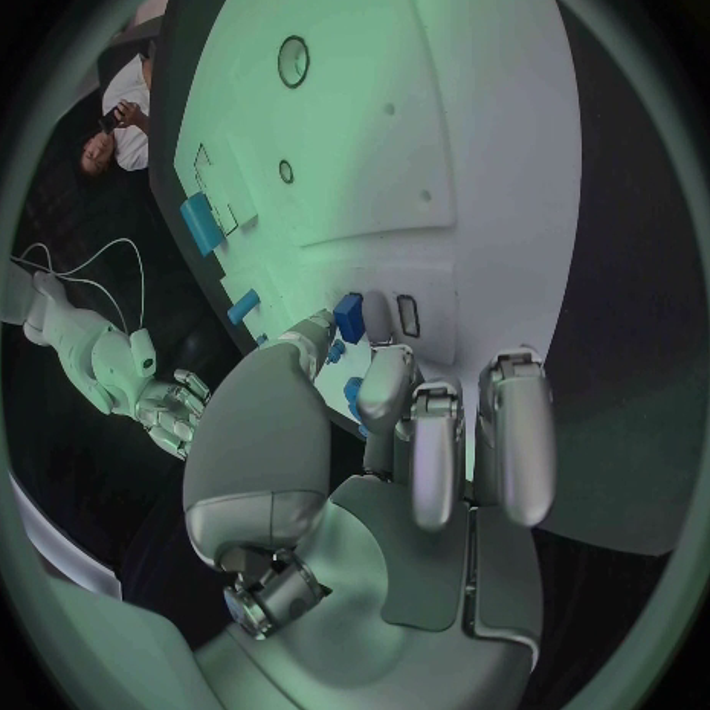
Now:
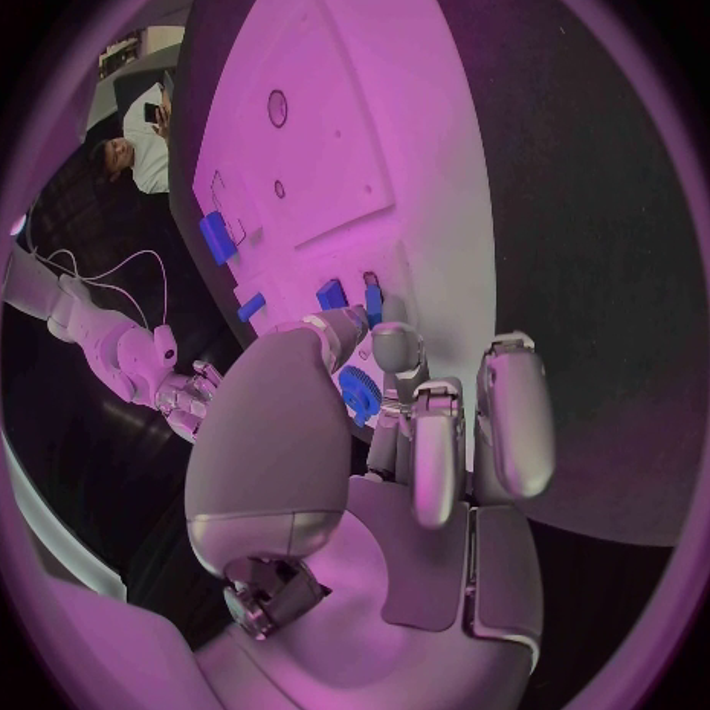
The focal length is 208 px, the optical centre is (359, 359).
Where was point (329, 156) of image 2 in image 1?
[370, 138]
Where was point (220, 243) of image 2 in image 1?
[205, 231]
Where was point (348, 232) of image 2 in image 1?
[382, 241]
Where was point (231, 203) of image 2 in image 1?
[219, 185]
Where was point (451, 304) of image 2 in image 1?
[499, 346]
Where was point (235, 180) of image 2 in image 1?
[226, 157]
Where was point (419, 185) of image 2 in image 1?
[493, 207]
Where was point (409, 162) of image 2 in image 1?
[487, 175]
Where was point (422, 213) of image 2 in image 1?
[489, 241]
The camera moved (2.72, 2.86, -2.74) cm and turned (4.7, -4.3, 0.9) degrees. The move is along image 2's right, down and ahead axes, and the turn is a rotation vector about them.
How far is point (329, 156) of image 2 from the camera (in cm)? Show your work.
Same point in image 1: (370, 138)
Lens distortion: too large to triangulate
Depth ≈ 10.2 cm
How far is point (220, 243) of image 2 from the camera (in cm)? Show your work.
Same point in image 1: (205, 231)
Lens distortion: too large to triangulate
Depth ≈ 23.1 cm
